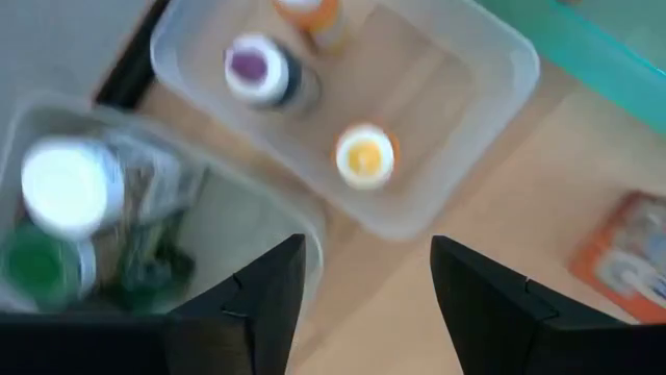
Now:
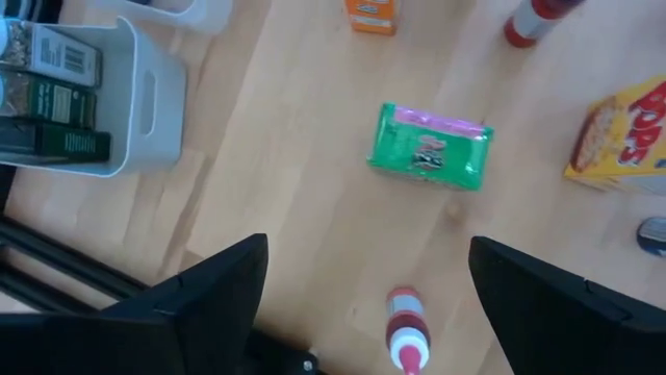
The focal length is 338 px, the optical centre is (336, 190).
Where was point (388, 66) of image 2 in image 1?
hidden
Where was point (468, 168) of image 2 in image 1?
out of view
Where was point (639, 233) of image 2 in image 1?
out of view
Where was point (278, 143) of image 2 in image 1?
[414, 354]
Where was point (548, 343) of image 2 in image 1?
on the gripper
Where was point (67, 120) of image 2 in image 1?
[151, 256]
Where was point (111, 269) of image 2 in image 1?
out of view
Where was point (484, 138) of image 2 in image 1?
out of view
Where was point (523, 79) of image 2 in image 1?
out of view
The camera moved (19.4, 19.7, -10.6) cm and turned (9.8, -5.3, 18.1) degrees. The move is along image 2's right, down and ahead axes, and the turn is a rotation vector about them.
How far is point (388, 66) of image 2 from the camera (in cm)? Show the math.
Match in image 1: hidden, so can't triangulate
Depth ≈ 32.6 cm
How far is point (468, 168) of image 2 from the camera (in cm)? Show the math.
Match in image 1: out of view, so can't triangulate
Depth ≈ 20.1 cm
